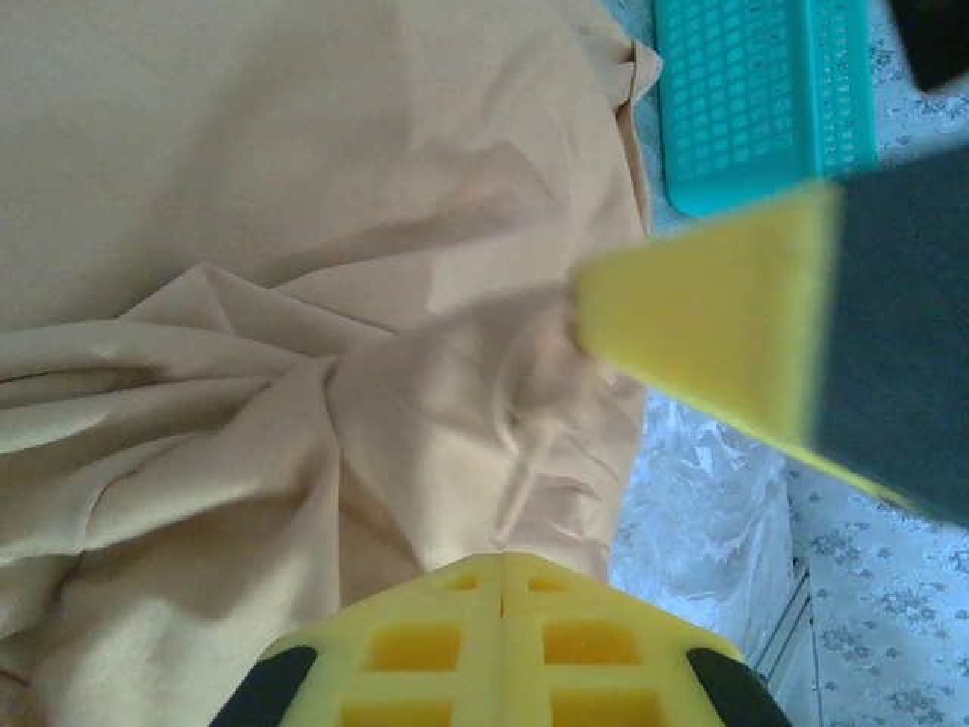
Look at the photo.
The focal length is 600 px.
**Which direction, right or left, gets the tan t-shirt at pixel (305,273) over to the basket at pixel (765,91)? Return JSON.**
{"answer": "right"}

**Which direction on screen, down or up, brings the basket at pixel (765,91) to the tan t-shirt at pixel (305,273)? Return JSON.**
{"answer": "down"}

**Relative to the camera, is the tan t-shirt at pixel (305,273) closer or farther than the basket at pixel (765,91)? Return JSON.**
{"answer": "closer"}

